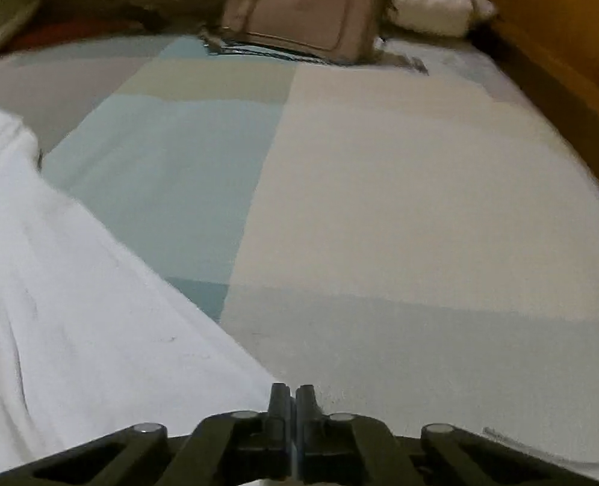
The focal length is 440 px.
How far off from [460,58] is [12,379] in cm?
63.8

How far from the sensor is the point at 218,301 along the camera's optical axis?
0.22 meters

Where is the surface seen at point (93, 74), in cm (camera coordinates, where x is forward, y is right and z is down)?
(53.8, -27.7, -23.7)

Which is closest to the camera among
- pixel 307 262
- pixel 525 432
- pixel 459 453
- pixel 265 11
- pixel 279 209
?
pixel 459 453

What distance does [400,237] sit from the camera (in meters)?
0.26

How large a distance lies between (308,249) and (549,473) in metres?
0.19

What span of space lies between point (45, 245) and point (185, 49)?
0.45 m

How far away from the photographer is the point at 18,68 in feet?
1.92

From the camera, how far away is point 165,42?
630 millimetres

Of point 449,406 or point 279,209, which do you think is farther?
point 279,209

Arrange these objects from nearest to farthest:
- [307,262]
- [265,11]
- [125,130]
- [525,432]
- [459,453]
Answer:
[459,453] → [525,432] → [307,262] → [125,130] → [265,11]

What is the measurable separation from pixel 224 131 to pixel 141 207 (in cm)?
12.0

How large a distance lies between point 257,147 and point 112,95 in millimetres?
238

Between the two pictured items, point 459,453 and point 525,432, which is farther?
point 525,432

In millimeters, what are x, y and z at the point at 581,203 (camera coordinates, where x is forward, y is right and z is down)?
(294, 215, -35)

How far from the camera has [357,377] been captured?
0.18m

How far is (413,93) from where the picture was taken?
448mm

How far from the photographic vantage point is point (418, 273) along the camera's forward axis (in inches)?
9.14

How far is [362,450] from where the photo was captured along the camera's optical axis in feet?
0.25

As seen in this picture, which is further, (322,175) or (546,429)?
(322,175)

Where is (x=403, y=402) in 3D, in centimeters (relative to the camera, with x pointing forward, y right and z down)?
(17.0, 4.2, 6.4)

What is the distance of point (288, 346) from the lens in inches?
7.64

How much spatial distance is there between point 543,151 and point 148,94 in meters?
0.41
